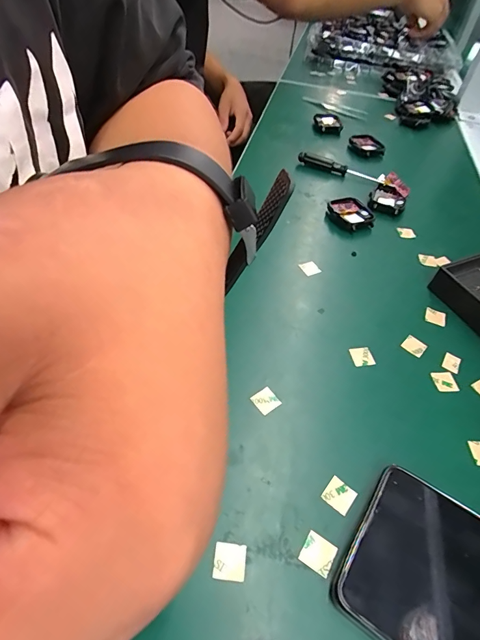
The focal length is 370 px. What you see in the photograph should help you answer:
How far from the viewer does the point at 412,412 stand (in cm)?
24.1

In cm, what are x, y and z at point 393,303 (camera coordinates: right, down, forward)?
(13.1, -1.4, 31.4)

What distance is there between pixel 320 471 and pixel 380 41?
0.808 meters

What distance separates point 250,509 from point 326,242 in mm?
254

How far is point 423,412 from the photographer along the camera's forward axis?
0.243 metres

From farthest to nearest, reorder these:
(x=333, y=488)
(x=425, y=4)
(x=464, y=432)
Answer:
(x=425, y=4), (x=464, y=432), (x=333, y=488)

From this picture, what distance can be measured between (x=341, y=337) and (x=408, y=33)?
835 mm

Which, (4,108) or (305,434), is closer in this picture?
(4,108)

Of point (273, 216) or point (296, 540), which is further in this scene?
point (296, 540)

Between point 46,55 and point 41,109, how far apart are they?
0.073 ft

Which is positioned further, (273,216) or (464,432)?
(464,432)

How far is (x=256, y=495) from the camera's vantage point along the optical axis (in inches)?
7.98

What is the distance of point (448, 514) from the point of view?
19.3 centimetres

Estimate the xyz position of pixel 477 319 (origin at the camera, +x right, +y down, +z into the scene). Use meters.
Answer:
(0.187, -0.001, 0.290)

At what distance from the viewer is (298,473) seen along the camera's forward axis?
21.2 centimetres

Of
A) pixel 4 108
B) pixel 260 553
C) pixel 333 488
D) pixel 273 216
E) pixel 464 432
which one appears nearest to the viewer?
pixel 273 216

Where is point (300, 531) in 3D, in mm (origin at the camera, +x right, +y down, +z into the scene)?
(32, 111, 193)

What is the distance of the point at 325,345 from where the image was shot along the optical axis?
10.73 inches

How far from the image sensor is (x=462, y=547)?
18.2 centimetres

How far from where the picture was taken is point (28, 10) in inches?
5.97

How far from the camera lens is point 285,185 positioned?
0.381ft

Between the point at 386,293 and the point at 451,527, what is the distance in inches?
7.36

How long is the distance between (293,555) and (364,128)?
0.558 m
